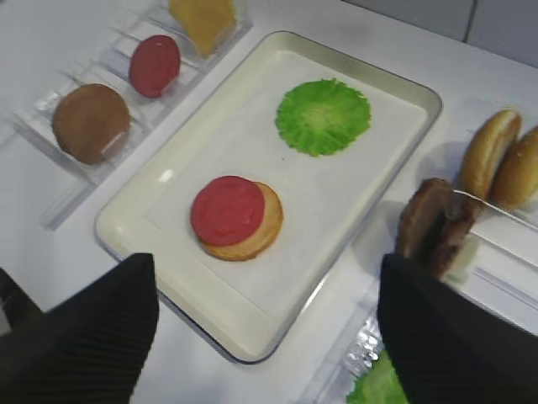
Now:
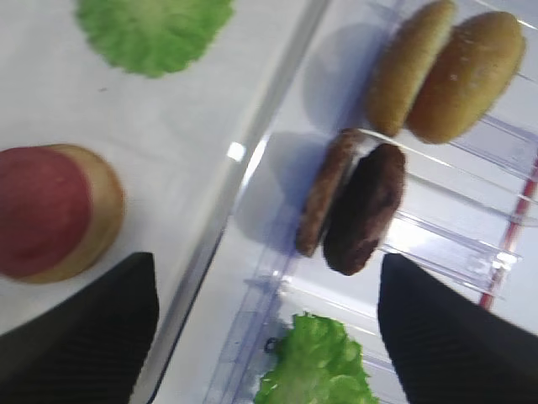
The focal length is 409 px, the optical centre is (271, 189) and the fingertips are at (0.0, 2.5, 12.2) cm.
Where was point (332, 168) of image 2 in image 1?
[423, 191]
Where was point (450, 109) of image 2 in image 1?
[518, 174]
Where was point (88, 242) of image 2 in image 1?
[256, 237]
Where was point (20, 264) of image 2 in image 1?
[215, 238]
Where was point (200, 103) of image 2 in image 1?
[340, 174]
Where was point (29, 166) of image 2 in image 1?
[234, 186]
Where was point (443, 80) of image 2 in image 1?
[513, 157]
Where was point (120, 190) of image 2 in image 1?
[282, 215]
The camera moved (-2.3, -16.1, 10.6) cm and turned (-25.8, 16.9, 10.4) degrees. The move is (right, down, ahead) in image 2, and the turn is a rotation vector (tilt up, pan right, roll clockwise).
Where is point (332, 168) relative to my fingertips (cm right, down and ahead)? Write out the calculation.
Match in image 1: (423, 191)
Lens distortion: small
With the camera's turn undone = (423, 191) rotated by (25.8, -16.9, -10.4) degrees = (284, -19)
Shift in y = -19 - 168 = -187 px
Pixels from centre = -19 - 189 = -208 px
Depth = (focal length * move down - pixels from centre * move ahead) / shift = (409 * (-16.1) - (-208) * 10.6) / (-187) = (-6584.9 - (-2204.8)) / (-187) = -4380.1 / (-187) = 23.4 cm
Right of the camera = (x - centre x) * depth / focal length = (332 - 271) * 23.4 / 409 = 3.5 cm
Down from the camera = (y - centre y) * depth / focal length = (168 - 189) * 23.4 / 409 = -1.2 cm
From the fingertips = (right, down, depth) - fingertips = (3.5, -1.2, 23.4) - (0.0, 2.5, 12.2) = (3.5, -3.7, 11.2) cm
Between the fingers? no
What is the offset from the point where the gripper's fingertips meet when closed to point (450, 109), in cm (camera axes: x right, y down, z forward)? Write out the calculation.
Match in image 1: (518, 174)
Lens distortion: small
With the camera's turn undone = (518, 174) rotated by (25.8, -16.9, -10.4) degrees = (373, -50)
Shift in y = -50 - 109 = -159 px
Pixels from centre = -50 - 189 = -239 px
Depth = (focal length * move down - pixels from centre * move ahead) / shift = (409 * (-16.1) - (-239) * 10.6) / (-159) = (-6584.9 - (-2533.4)) / (-159) = -4051.5 / (-159) = 25.5 cm
Right of the camera ≈ 11.0 cm
Down from the camera ≈ -4.9 cm
From the fingertips = (right, down, depth) - fingertips = (11.0, -4.9, 25.5) - (0.0, 2.5, 12.2) = (11.0, -7.4, 13.3) cm
Between the fingers? no
